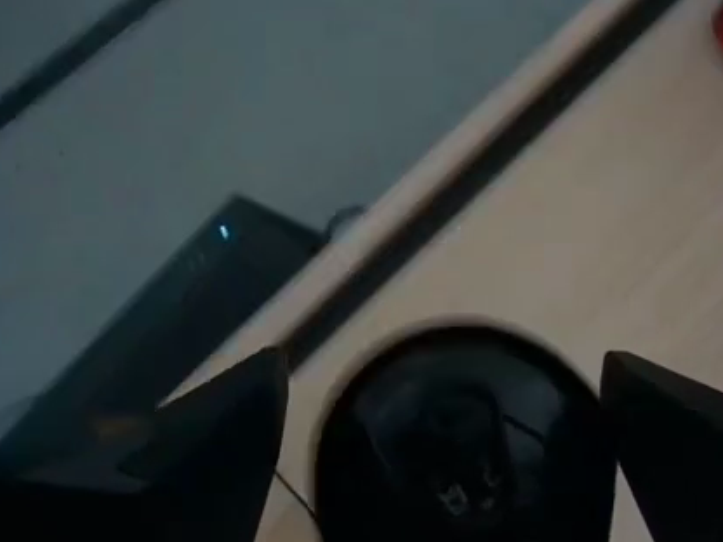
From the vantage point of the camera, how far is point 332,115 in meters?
1.25

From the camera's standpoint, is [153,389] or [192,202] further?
[192,202]

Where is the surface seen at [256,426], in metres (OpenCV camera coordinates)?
(-0.015, 0.023, 0.085)

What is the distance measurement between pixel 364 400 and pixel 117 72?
141.8 centimetres

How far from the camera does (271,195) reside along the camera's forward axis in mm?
1209

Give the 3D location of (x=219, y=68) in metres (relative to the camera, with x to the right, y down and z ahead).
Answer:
(-0.315, -0.455, 1.303)

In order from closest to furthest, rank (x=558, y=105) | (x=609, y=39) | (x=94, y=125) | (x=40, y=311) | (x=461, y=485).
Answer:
(x=461, y=485) < (x=558, y=105) < (x=609, y=39) < (x=40, y=311) < (x=94, y=125)

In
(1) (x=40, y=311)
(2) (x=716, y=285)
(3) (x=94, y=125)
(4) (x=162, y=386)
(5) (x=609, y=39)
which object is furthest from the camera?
(3) (x=94, y=125)

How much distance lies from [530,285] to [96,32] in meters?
1.41

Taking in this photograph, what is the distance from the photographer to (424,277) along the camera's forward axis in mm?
262

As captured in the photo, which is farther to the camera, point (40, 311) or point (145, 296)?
point (40, 311)

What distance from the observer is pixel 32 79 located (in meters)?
1.33

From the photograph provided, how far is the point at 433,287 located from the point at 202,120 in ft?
3.71

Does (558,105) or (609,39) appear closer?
(558,105)

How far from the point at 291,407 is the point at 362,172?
0.99m

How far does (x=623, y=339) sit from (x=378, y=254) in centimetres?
12.5

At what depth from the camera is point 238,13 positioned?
4.396ft

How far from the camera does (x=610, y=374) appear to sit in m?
0.10

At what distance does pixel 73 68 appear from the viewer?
4.362 feet

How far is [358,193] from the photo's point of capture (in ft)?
3.93

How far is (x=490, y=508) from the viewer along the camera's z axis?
9.0 centimetres

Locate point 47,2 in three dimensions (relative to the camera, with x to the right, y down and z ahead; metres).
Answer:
(-0.728, -0.626, 1.382)

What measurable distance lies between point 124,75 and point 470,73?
777 mm
